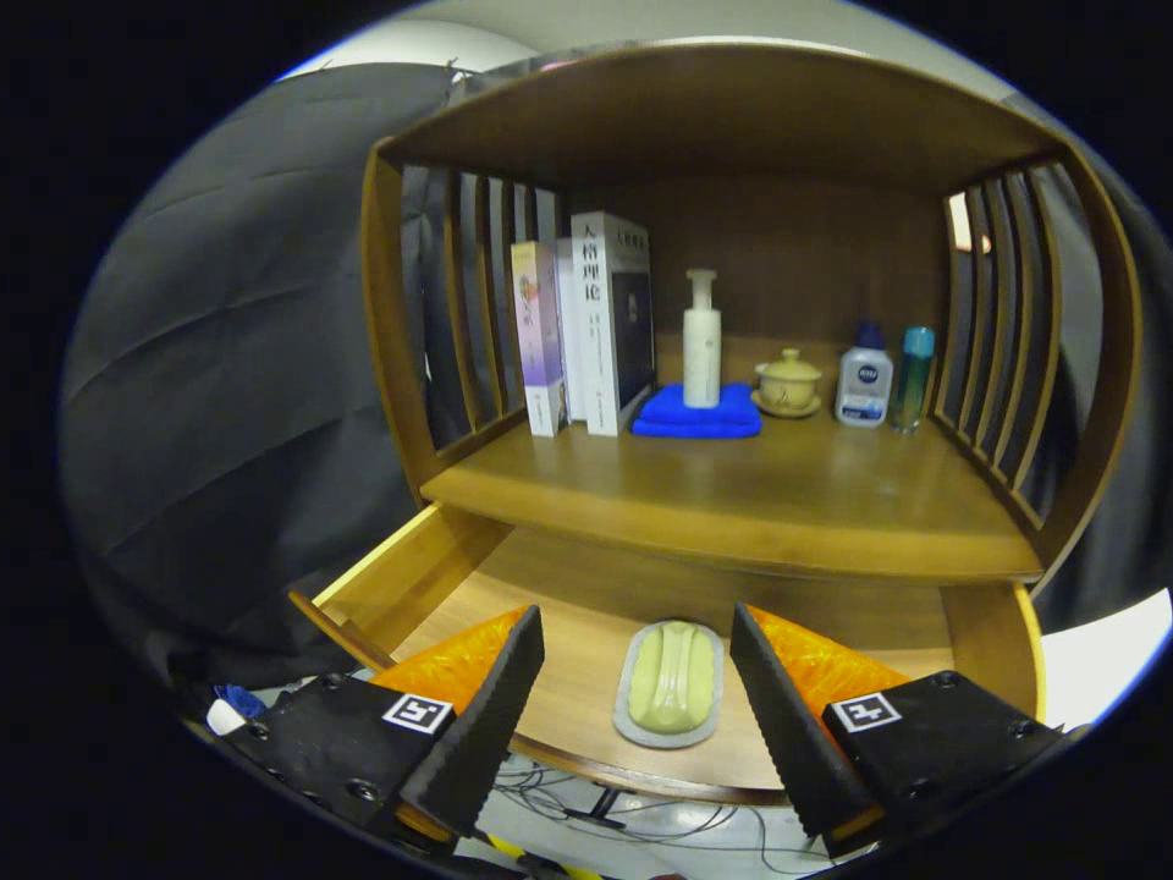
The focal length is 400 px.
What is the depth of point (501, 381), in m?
0.431
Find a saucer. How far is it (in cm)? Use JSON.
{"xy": [774, 411], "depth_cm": 45.0}
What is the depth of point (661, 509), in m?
0.293
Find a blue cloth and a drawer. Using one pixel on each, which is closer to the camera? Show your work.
Blue cloth: pixel (665, 419), depth: about 41.6 cm
Drawer: pixel (464, 566), depth: about 36.9 cm
Depths: 36.9 < 41.6
Answer: drawer
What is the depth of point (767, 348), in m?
0.505
